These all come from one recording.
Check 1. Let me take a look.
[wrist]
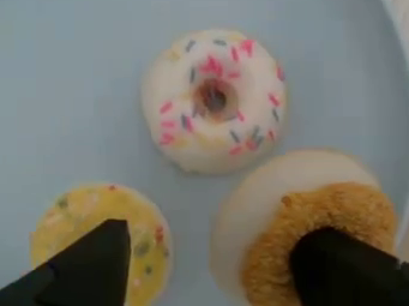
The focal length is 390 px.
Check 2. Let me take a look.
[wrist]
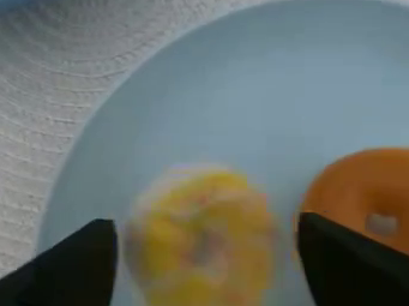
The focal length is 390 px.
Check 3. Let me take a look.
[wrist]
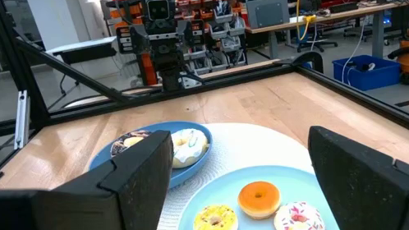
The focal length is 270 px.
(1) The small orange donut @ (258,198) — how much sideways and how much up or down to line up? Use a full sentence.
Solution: To face the small orange donut @ (258,198) head-on, the hand should translate 38 mm right and 167 mm down.
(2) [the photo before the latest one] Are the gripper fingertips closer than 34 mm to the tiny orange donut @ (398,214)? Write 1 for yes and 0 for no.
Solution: 0
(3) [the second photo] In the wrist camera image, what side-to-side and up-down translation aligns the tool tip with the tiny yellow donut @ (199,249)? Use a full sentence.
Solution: To aim the arm at the tiny yellow donut @ (199,249), jog it 2 mm left and 9 mm down.
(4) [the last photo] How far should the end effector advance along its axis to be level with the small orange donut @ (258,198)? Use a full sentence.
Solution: Looking down the gripper's axis, the fingertips are behind the small orange donut @ (258,198) by 148 mm.
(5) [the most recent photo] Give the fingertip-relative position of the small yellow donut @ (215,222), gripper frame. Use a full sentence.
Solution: The end effector reaches the small yellow donut @ (215,222) with its fingertips after moving 11 mm left, 179 mm down and 124 mm forward.
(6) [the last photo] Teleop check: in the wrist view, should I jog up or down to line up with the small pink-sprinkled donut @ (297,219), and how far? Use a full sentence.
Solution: The end-effector-frame vertical offset from the gripper line to the small pink-sprinkled donut @ (297,219) comes out to 164 mm down.
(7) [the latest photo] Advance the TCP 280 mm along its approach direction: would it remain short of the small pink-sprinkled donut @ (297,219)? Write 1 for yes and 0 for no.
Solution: 0
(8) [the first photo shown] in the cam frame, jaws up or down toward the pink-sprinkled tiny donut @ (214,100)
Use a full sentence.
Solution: In the wrist camera frame, the gripper points at the pink-sprinkled tiny donut @ (214,100) by going up.
